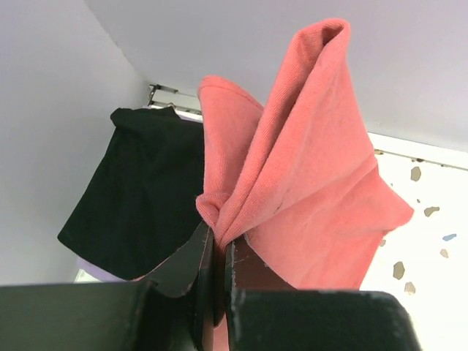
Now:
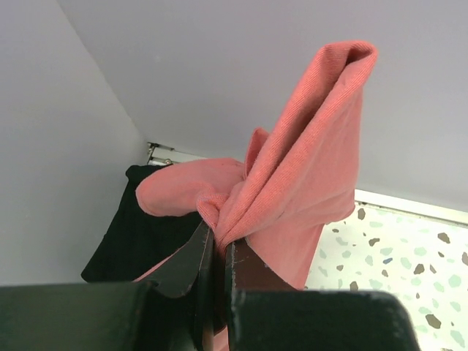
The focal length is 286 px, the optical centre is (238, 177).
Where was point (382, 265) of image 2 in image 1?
[442, 242]
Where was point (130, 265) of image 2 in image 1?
[115, 229]
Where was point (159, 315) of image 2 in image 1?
on the gripper
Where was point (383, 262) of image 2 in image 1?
[443, 238]
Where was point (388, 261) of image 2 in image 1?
[450, 237]
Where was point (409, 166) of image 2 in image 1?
out of view
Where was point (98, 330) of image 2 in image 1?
on the gripper
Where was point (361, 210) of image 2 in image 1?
[416, 168]
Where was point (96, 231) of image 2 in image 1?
[83, 187]
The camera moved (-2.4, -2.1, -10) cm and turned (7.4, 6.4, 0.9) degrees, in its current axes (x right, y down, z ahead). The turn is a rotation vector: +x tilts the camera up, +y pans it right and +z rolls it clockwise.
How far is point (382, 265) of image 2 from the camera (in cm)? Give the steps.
Same point in image 1: (442, 242)
Lens distortion: small
With the camera's turn undone = (442, 242) rotated by (-7.4, -6.4, -0.9) degrees = (405, 273)
Parallax in x = 405 - 382 = 23 px
Pixels from centre = 405 - 238 = 167 px
Depth = (focal length · move right - pixels from centre · move ahead) / parallax = (286 · (-2.4) - 167 · (-10)) / 23 = (-686.4 - (-1670)) / 23 = 983.6 / 23 = 42.8 cm
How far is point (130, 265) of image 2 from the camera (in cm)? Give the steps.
Same point in image 1: (115, 229)
Lens distortion: small
With the camera's turn undone = (115, 229) rotated by (-7.4, -6.4, -0.9) degrees = (71, 275)
Parallax in x = 71 - 130 = -59 px
Pixels from centre = 71 - 238 = -167 px
Depth = (focal length · move right - pixels from centre · move ahead) / parallax = (286 · (-2.4) - (-167) · (-10)) / (-59) = (-686.4 - 1670) / (-59) = -2356.4 / (-59) = 39.9 cm
